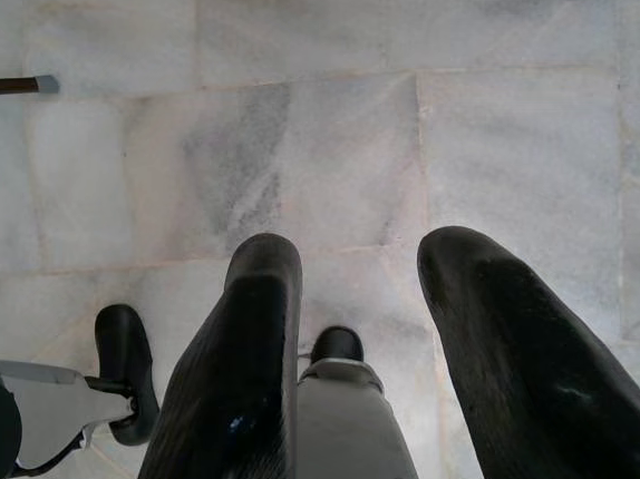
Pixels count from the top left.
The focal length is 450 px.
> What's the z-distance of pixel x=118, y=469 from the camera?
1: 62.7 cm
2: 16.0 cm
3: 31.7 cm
1
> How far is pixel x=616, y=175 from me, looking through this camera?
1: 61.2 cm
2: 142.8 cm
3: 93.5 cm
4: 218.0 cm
1
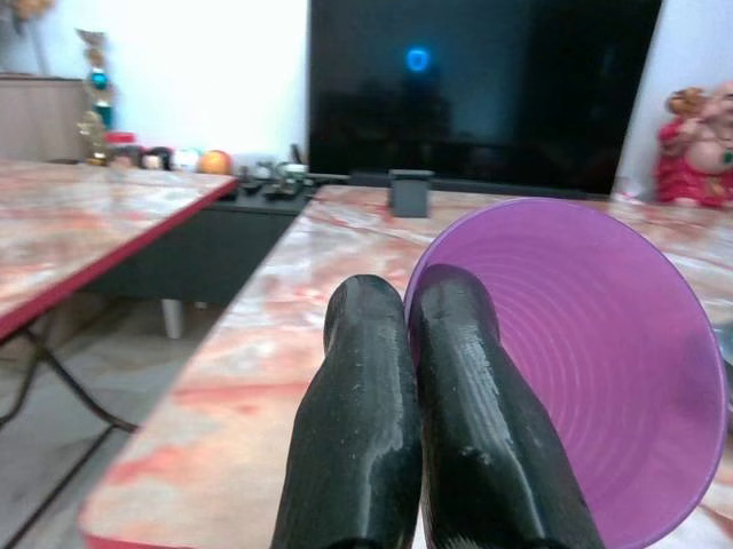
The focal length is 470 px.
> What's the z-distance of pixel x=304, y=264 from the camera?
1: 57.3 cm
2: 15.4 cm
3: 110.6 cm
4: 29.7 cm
1
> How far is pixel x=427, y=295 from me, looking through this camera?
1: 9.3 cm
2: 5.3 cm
1
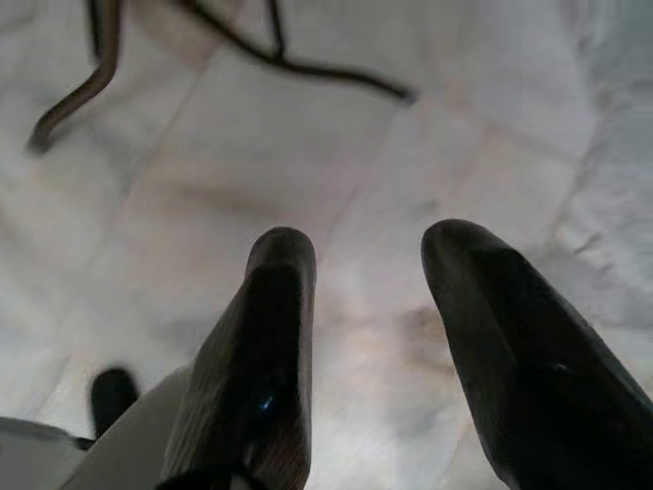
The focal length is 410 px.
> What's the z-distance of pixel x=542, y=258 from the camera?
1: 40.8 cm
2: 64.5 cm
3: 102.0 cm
2
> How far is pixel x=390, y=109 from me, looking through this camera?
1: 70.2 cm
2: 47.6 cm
1
